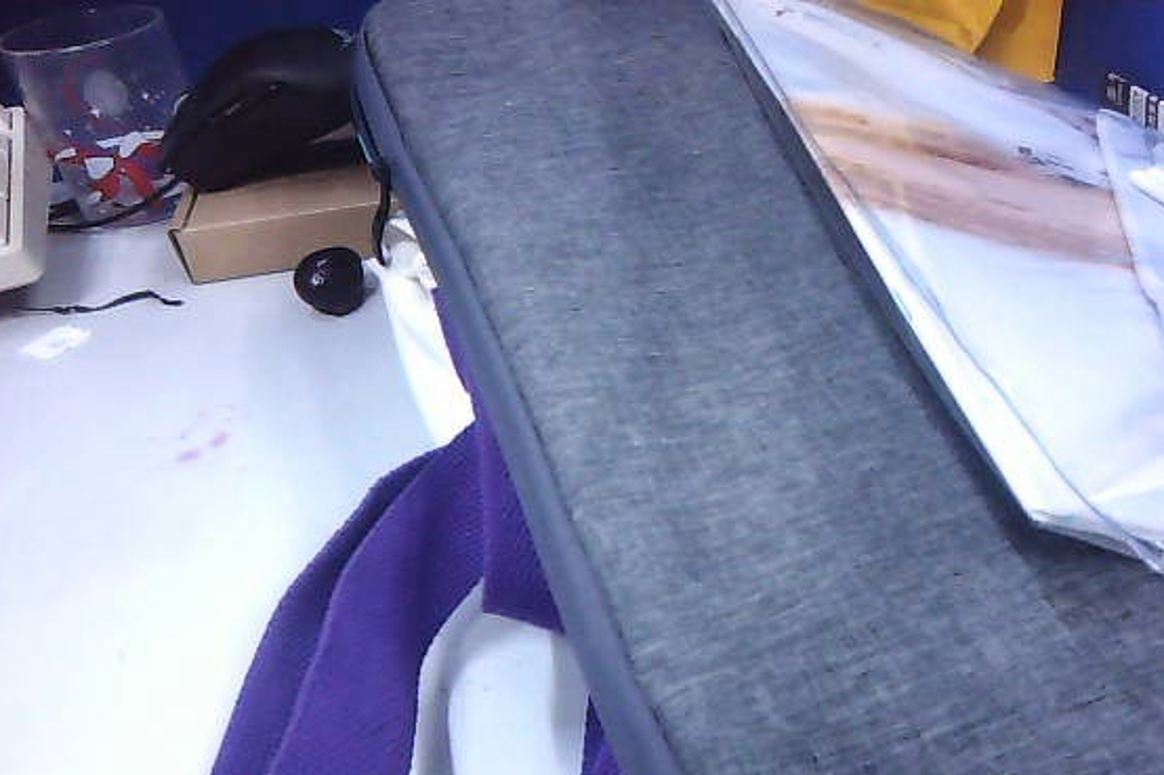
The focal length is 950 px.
Along the viewing direction, how far away is the grey sleeve, in cm?

18

Along the viewing direction, how far away is the black ball, in cm?

41

Looking at the black ball, how wide is it, in cm?

3

Estimate how far the black ball at (330, 280) lies from the grey sleeve at (822, 524) in the physical scene. Report lengths in cm.

30

